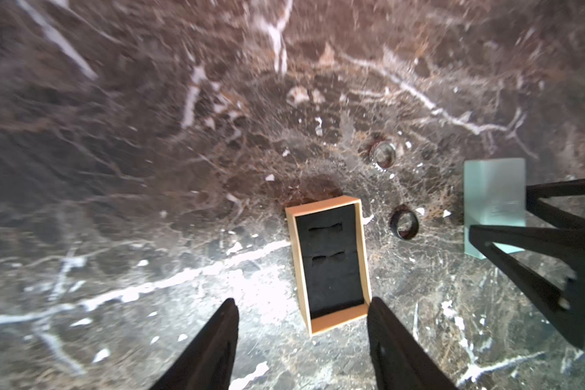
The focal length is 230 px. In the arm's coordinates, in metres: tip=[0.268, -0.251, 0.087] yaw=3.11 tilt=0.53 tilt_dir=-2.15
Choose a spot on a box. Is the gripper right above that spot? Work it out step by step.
Box: at (325, 226)
Going straight down, the gripper lands at: (271, 253)
Offset right in the picture: about 0.034 m
Offset up in the picture: about 0.019 m
Picture right, in the arm's axes = (cos(yaw), sin(yaw)) = (cos(3.11), sin(3.11)) = (-1.000, 0.032)
Picture up, in the arm's axes = (-sin(yaw), cos(yaw)) = (-0.032, -1.000)
Move = offset right * picture right + offset up * picture up = 0.034 * (-1.000, 0.032) + 0.019 * (-0.032, -1.000) = (-0.035, -0.018) m
Target = tip + move = (0.268, -0.251) + (-0.035, -0.018) = (0.233, -0.269) m
Distance to move = sqrt((-0.035)^2 + (-0.018)^2) = 0.039 m
Lined up (within 0.02 m)? 0.039 >= 0.02, so no
